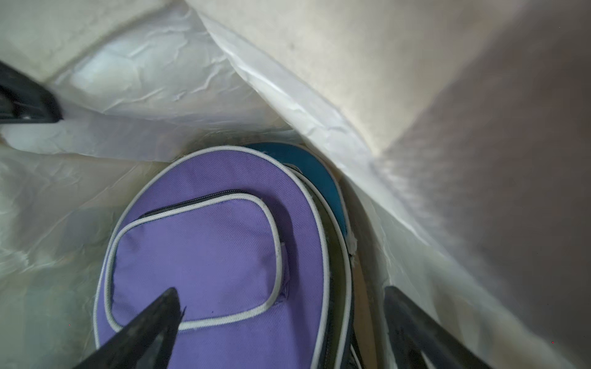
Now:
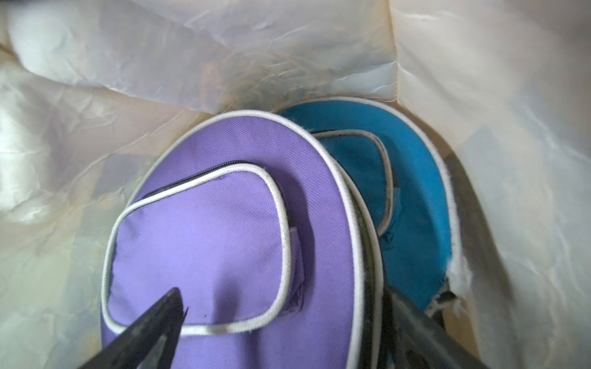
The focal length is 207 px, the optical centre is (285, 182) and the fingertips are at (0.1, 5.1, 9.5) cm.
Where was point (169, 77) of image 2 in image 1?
[131, 145]
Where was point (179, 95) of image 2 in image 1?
[138, 154]
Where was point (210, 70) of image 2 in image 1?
[163, 137]
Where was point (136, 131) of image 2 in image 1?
[98, 186]
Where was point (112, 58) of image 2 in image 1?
[91, 140]
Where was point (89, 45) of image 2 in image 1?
[76, 135]
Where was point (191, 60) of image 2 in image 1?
[148, 134]
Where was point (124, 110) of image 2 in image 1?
[90, 168]
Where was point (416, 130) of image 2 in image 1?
[323, 164]
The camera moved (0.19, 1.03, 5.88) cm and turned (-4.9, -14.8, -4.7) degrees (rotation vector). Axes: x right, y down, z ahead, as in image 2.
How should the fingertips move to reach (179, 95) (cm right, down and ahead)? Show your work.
In image 1: (138, 154)
Lens distortion: small, but non-square pixels can throw off triangulation
Depth ≈ 14.4 cm
Right of the camera ≈ -7.4 cm
Down from the camera ≈ -5.6 cm
Offset = (right, down, depth) - fingertips = (-7.4, -5.6, 14.4) - (0.1, 5.1, 9.5) = (-7.5, -10.7, 4.9) cm
Is that point where the fingertips would close? no
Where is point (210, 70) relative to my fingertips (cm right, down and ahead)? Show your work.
In image 1: (163, 137)
Lens distortion: small, but non-square pixels can throw off triangulation
Depth ≈ 14.2 cm
Right of the camera ≈ -5.2 cm
Down from the camera ≈ -7.1 cm
Offset = (right, down, depth) - fingertips = (-5.2, -7.1, 14.2) - (0.1, 5.1, 9.5) = (-5.3, -12.2, 4.7) cm
Is that point where the fingertips would close? no
